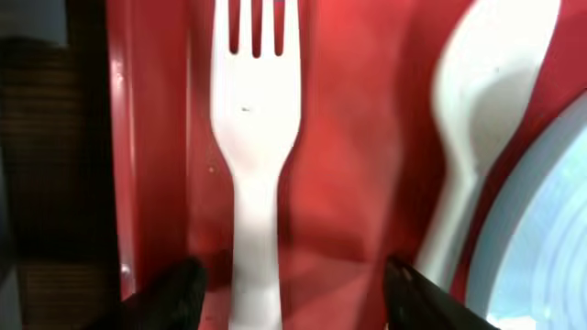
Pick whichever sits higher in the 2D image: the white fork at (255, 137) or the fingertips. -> the white fork at (255, 137)
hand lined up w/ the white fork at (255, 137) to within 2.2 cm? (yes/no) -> no
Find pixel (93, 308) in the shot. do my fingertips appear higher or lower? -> higher
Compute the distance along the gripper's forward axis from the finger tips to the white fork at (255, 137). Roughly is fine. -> 1 cm
